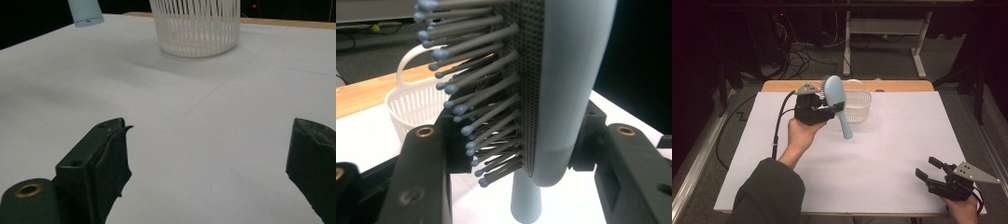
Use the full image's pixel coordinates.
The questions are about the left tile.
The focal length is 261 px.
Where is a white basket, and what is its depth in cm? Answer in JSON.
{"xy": [195, 21], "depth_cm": 32.7}
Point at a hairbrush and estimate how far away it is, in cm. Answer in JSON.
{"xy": [83, 3], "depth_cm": 24.9}
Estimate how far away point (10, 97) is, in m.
0.343
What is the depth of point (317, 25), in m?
0.434
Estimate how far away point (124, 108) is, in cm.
28.2
